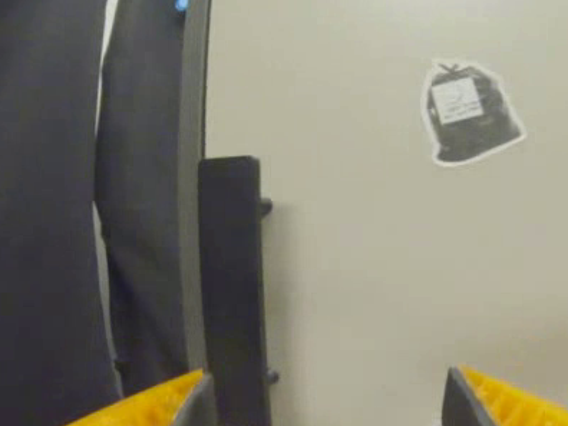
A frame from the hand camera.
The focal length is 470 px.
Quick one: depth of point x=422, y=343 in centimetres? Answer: 18.1
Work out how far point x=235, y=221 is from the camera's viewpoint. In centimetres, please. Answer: 18.6
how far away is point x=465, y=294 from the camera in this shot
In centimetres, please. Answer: 17.2
